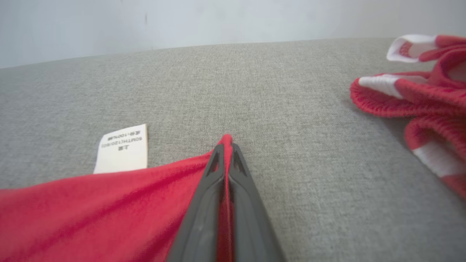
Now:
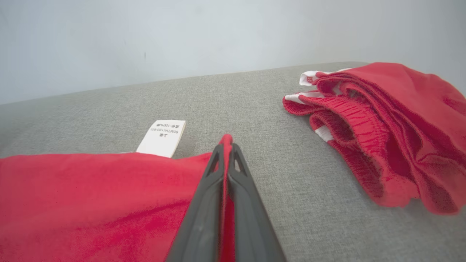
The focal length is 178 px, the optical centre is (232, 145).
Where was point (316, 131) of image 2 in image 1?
[418, 151]
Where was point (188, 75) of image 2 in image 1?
[198, 46]
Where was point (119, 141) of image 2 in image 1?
[68, 139]
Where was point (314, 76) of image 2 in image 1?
[426, 44]
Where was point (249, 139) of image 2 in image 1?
[289, 158]
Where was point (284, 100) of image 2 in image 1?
[354, 86]
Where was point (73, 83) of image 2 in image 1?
[63, 50]
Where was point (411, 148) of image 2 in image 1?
out of view
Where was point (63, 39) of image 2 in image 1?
out of view
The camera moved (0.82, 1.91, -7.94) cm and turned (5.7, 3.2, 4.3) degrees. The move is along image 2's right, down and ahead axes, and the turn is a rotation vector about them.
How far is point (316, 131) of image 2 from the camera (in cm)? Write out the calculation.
Match in image 1: (418, 151)
Lens distortion: too large to triangulate
Depth by eye ≈ 17.0 cm
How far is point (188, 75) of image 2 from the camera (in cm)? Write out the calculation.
Match in image 1: (198, 46)
Lens distortion: small
Corrected for the turn = (198, 46) rotated by (-5.7, -3.2, -4.3) degrees = (183, 70)
Parallax in x = 183 − 188 = -5 px, too small to triangulate
Depth by eye ≈ 45.9 cm
